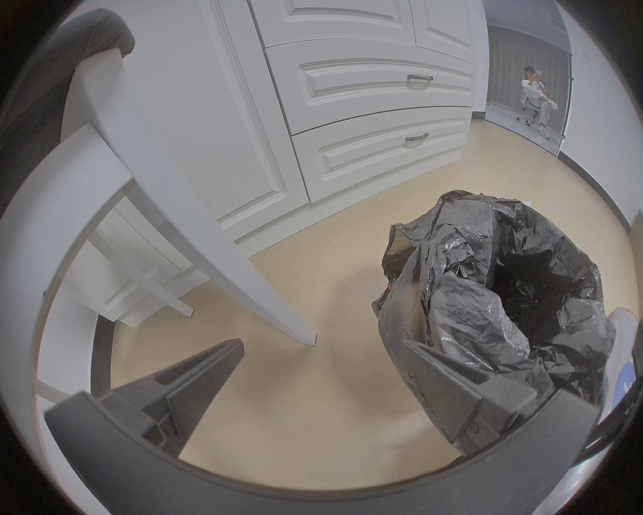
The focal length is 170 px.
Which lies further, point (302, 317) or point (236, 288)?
point (302, 317)

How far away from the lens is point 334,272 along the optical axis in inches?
16.28

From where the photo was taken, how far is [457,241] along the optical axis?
4.06 inches

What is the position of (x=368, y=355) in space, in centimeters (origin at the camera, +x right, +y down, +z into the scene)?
(8.8, 17.9, 28.8)

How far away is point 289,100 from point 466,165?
815 millimetres

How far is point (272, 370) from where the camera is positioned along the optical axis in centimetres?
30.1

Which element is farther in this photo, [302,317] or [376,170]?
[376,170]

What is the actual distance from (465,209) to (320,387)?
335 millimetres

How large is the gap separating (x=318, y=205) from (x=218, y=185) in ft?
0.871

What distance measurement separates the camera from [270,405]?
10.17 inches

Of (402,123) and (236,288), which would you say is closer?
(236,288)

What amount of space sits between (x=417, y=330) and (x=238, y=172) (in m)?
0.391

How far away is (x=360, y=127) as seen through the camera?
1.187 ft

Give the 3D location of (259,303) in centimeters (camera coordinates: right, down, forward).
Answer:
(-5.7, 4.2, 15.3)

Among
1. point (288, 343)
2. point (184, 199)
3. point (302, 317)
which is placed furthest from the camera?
point (302, 317)

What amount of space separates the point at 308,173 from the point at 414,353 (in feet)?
1.359

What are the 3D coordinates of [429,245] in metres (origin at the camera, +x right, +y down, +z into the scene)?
(0.076, -0.009, 0.109)

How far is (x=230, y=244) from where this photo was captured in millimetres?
116

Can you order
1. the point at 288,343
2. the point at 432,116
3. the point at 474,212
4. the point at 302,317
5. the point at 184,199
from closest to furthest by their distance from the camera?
the point at 184,199 → the point at 474,212 → the point at 288,343 → the point at 302,317 → the point at 432,116

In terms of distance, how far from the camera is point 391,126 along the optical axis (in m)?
0.388

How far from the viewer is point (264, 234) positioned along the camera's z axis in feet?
1.525

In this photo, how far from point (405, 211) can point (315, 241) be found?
29.2 centimetres

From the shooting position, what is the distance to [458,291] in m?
0.086
